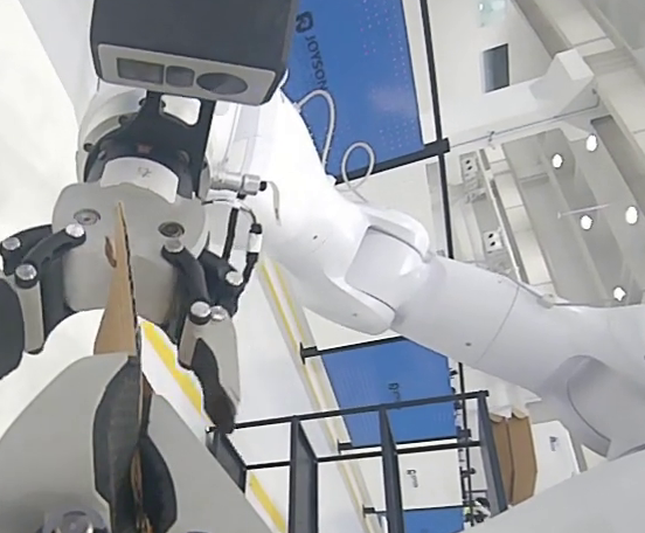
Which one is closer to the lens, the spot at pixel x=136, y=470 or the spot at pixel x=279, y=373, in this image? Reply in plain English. Comparing how far the spot at pixel x=136, y=470 and the spot at pixel x=279, y=373 are from the camera, the nearer is the spot at pixel x=136, y=470.
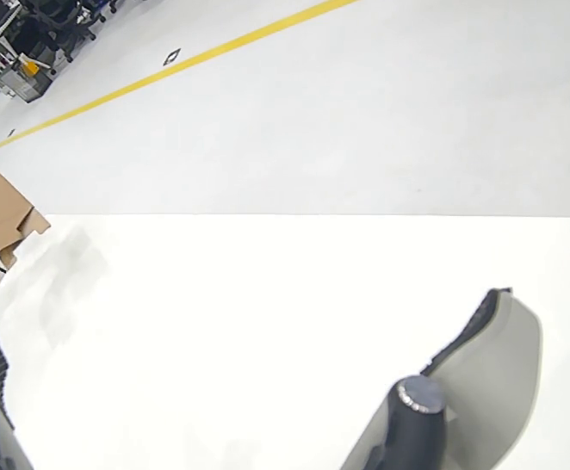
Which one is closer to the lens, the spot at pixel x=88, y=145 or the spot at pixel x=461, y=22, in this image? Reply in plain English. Comparing how far the spot at pixel x=88, y=145 and the spot at pixel x=461, y=22 are from the camera, the nearer is the spot at pixel x=461, y=22.
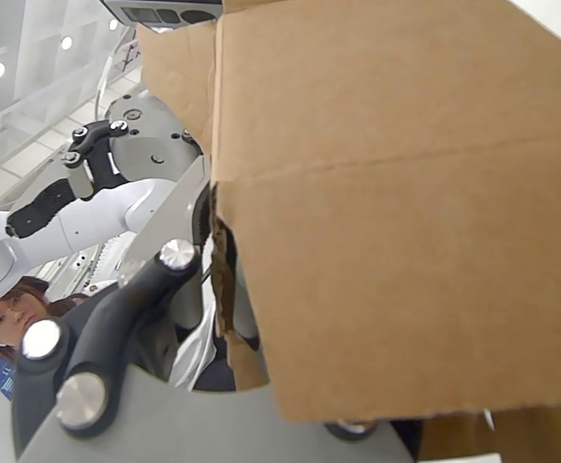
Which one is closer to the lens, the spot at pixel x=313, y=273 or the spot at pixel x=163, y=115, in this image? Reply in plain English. Comparing how far the spot at pixel x=313, y=273 and the spot at pixel x=163, y=115 are from the camera, the nearer is the spot at pixel x=313, y=273.
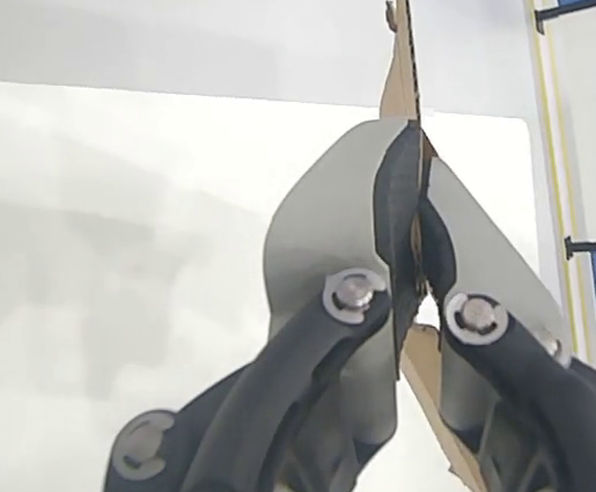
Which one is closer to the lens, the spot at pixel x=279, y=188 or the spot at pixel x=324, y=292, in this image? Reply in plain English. Comparing how far the spot at pixel x=279, y=188 and the spot at pixel x=324, y=292 are from the camera, the nearer is the spot at pixel x=324, y=292.
